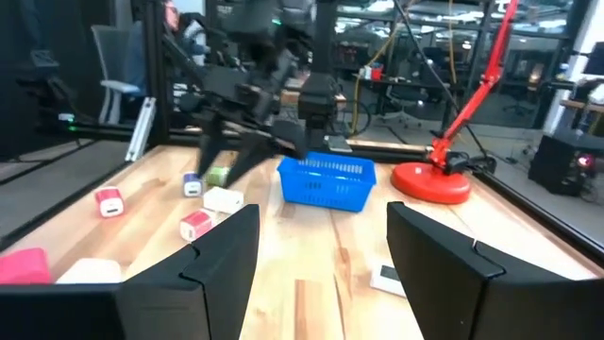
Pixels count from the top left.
| Image up/down needed from the tool axis for the pink charger seen at (x=24, y=264) | Down. |
| fingers to the pink charger seen at (x=24, y=264) forward along the tool axis | 5.1 inches. |
| the pink charger seen at (x=24, y=264) L-R distance from jaws | Left by 10.2 inches. |
